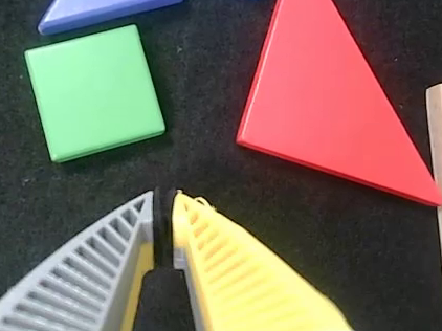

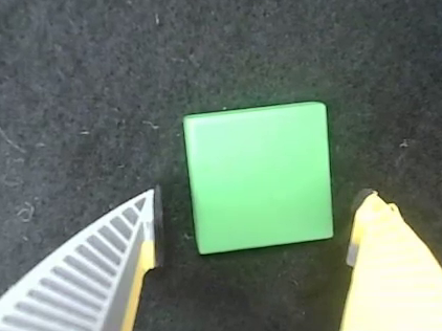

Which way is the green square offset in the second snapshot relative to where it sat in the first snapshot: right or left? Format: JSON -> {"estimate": "right"}
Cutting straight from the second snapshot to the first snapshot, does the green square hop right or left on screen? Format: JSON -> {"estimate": "left"}
